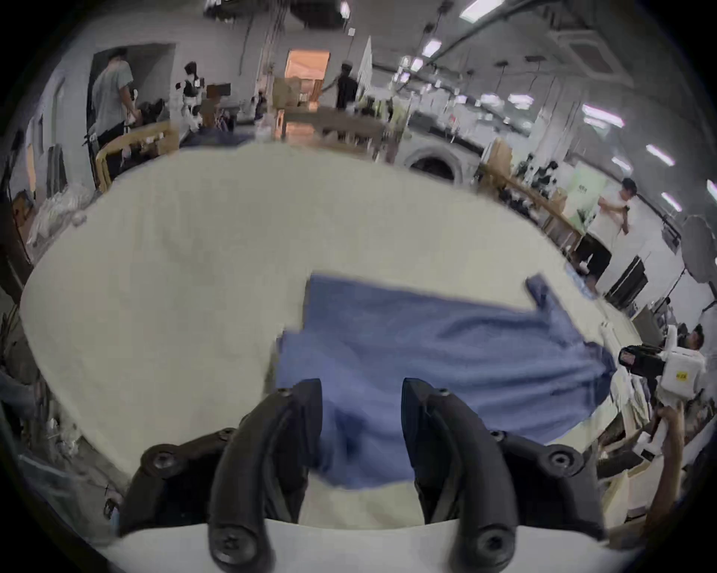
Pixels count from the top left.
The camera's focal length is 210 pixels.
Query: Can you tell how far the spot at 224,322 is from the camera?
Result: roughly 19.1 cm
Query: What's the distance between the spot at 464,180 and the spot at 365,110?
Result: roughly 167.2 cm
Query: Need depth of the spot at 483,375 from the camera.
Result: roughly 20.8 cm
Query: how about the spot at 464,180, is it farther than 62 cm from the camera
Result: yes
